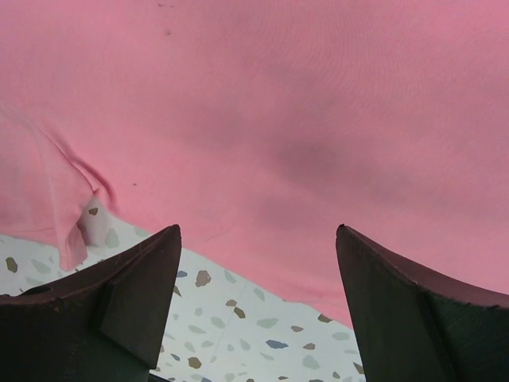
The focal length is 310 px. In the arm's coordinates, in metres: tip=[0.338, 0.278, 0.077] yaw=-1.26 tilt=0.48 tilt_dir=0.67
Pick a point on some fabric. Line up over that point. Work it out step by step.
Fabric: at (260, 123)
Where the gripper would land: (276, 182)
Error right in the image ≈ -0.010 m
Error up in the image ≈ 0.039 m
Image right, in the arm's axes = (cos(yaw), sin(yaw)) = (cos(-1.26), sin(-1.26)) = (0.306, -0.952)
Image up, in the arm's axes = (-sin(yaw), cos(yaw)) = (0.952, 0.306)
Move = error right × image right + error up × image up = -0.010 × (0.306, -0.952) + 0.039 × (0.952, 0.306) = (0.034, 0.021) m
Target = tip + move = (0.338, 0.278) + (0.034, 0.021) = (0.372, 0.299) m
Length of the move = √(0.034² + 0.021²) = 0.040 m
Lined up to begin with (within 0.02 m)? 0.040 ≥ 0.02, so no
